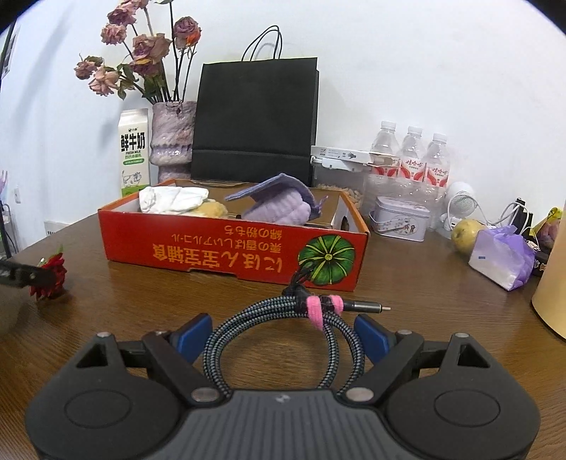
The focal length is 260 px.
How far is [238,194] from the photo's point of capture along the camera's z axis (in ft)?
1.111

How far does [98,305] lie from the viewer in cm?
22.0

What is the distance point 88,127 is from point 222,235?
843 mm

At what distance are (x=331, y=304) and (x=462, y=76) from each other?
66.2 cm

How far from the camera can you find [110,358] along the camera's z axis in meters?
0.064

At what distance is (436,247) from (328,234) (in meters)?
0.314

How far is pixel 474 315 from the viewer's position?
0.825ft

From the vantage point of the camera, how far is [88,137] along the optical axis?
2.181 feet

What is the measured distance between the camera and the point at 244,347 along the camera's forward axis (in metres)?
0.202

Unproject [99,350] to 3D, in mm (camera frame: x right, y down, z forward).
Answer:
(-64, 33, 71)

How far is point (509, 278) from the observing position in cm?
30.1

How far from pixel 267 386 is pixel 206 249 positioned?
0.542 feet

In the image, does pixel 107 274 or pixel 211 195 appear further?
pixel 211 195

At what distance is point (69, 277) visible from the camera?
25.4cm

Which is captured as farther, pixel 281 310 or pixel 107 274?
pixel 107 274

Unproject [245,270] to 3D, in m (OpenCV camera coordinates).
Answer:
(-0.043, 0.018, 0.287)

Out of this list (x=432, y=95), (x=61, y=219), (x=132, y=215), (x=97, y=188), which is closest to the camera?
(x=132, y=215)

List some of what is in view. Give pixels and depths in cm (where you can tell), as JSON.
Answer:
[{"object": "tin", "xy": [399, 217], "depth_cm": 45.7}, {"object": "apple", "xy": [465, 235], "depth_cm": 39.9}, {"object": "red cardboard box", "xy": [230, 247], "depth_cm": 27.5}, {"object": "purple towel", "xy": [283, 205], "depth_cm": 33.9}, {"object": "purple bag", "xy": [502, 254], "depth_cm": 31.2}, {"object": "pink tie", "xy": [315, 312]}]
